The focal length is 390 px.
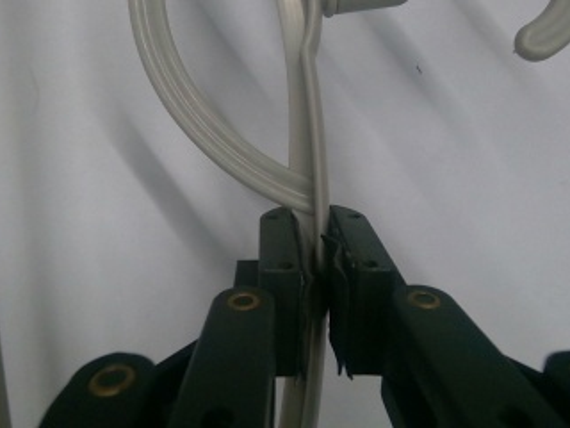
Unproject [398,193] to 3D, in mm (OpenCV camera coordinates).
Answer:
(43, -8, 150)

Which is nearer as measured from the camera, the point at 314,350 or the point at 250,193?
the point at 314,350

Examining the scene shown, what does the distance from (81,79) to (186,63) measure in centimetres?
3.7

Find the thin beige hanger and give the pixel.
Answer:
(309, 179)

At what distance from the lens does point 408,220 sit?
0.489 ft

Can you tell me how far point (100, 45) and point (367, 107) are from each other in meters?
0.102

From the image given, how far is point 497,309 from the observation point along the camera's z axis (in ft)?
0.490

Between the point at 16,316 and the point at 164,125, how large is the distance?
76 mm

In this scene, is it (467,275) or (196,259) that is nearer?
(196,259)

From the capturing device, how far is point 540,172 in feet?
0.546

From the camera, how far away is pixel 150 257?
12.6 cm

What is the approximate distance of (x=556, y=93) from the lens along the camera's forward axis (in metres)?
0.177

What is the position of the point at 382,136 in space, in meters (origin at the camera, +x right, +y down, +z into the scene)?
(0.038, -0.031, 0.153)

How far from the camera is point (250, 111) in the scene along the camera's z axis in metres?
0.143

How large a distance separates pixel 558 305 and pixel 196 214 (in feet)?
0.477

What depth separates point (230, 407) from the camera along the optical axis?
0.049 metres

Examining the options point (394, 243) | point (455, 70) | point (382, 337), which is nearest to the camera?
point (382, 337)

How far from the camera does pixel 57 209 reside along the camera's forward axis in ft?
0.402
